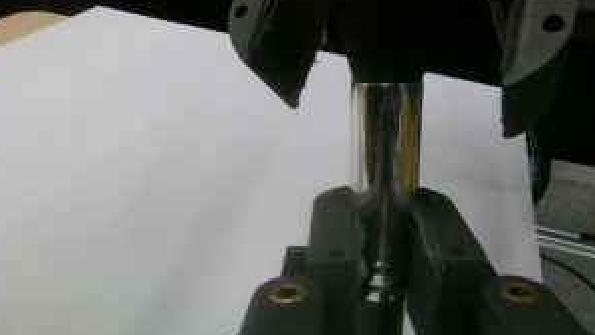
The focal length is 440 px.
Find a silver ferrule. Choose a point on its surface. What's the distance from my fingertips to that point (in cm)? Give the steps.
Where the fingertips would meet: at (375, 224), depth ~ 11.4 cm
Silver ferrule: at (386, 101), depth ~ 8.1 cm
Ahead = object depth - fingertip depth = 8.1 - 11.4 = -3.3 cm
Right of the fingertips ~ -0.1 cm
Down from the fingertips ~ -2.5 cm
Total distance = sqrt(ahead**2 + right**2 + down**2) = sqrt((-3.3)**2 + (-0.1)**2 + (-2.5)**2) = 4.1 cm
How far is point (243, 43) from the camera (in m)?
0.086
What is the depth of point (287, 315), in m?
0.065
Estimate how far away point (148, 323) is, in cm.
21.0
